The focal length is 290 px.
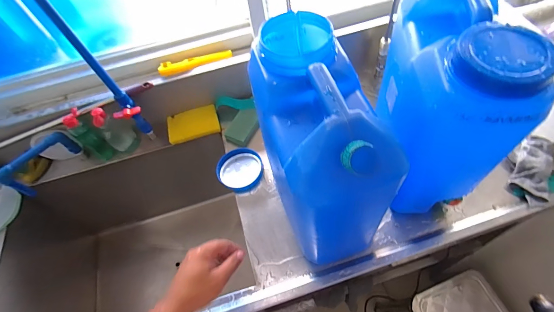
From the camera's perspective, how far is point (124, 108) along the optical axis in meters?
0.779

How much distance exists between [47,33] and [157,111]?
382 millimetres

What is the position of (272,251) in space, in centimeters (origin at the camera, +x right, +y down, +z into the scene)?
(-0.9, 22.5, 68.4)

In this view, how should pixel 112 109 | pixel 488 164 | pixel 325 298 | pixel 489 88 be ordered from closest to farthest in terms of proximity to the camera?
1. pixel 489 88
2. pixel 488 164
3. pixel 112 109
4. pixel 325 298

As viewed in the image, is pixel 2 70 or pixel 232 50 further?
pixel 2 70

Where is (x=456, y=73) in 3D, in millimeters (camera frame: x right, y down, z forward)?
(240, -109, 382)

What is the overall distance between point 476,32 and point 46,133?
3.226 feet

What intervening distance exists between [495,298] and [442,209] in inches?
22.92

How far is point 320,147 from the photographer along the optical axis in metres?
0.348

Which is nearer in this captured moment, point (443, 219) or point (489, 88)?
point (489, 88)

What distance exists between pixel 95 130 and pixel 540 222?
1237 mm

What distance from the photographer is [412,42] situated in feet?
1.664

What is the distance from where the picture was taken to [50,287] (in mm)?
924

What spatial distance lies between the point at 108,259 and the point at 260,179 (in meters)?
0.742

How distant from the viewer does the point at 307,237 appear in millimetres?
551

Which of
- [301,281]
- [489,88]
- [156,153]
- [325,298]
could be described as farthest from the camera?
[156,153]

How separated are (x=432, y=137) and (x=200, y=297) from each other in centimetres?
44.9

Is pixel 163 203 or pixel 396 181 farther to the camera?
pixel 163 203

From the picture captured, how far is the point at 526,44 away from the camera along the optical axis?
0.367 meters

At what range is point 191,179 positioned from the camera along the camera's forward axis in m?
1.284

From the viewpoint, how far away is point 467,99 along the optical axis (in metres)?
0.371

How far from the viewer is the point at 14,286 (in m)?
0.789

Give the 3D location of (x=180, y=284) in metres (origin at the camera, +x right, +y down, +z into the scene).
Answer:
(-0.150, 0.201, 0.463)
